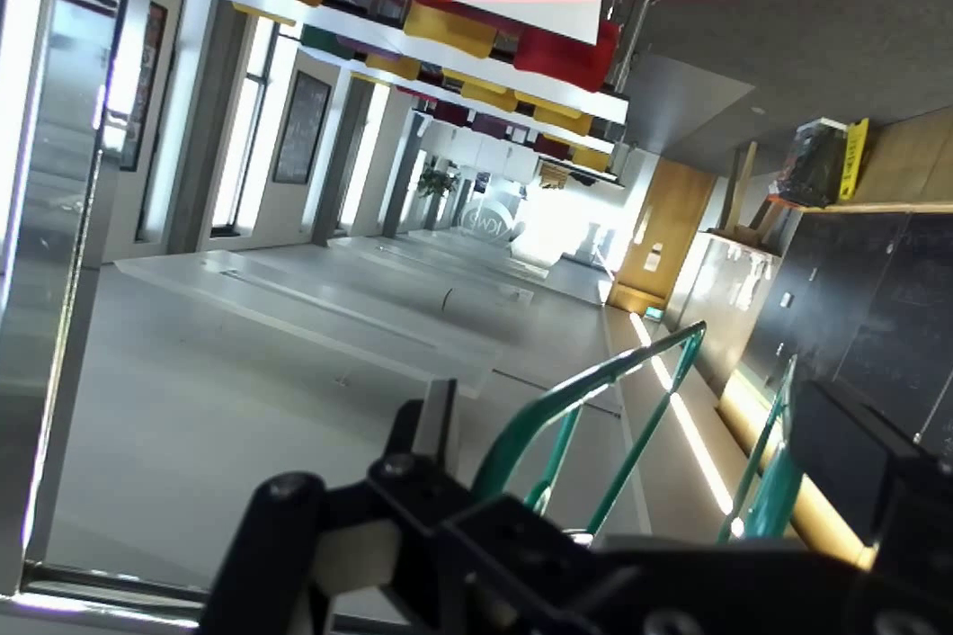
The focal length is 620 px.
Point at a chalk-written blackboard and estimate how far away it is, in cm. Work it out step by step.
Pixel: (312, 91)
Endpoints: (288, 183), (313, 77)
Span in the image = sqrt((313 - 288)**2 + (183 - 77)**2) = 109 px
Physical span ~ 113.4 cm
Depth = focal length * physical span / span in the image = 620 * 113.4 / 109 = 645.0 cm
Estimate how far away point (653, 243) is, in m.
7.847
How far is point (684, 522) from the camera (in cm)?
352.3
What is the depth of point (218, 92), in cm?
513.5
